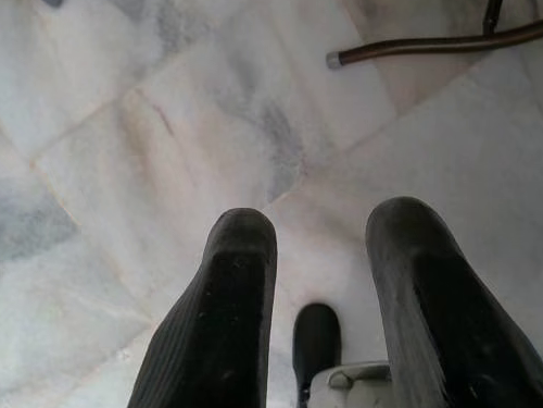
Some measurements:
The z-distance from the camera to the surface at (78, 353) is 664 mm.
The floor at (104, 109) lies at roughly 702 mm from the camera.
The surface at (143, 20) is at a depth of 717 mm.
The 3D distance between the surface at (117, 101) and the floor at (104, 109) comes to 23 mm.
